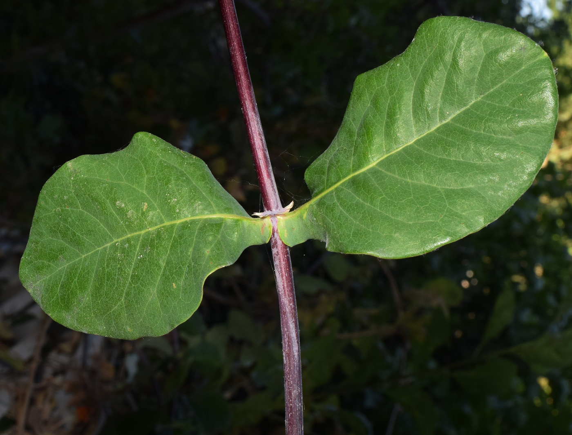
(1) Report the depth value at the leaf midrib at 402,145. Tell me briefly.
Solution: I'd estimate 0.104 m.
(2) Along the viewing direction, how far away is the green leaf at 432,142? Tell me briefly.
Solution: It's about 0.101 m away.
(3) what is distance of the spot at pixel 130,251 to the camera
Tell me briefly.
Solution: The depth is 0.108 m.
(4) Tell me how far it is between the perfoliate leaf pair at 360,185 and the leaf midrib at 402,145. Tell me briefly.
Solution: Roughly 0.009 m in a straight line.
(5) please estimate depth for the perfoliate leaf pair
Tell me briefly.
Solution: Close to 0.107 m.
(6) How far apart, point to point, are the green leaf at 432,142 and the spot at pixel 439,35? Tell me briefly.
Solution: I'd say 0.016 m.
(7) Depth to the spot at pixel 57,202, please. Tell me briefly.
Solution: Somewhere near 0.109 m.
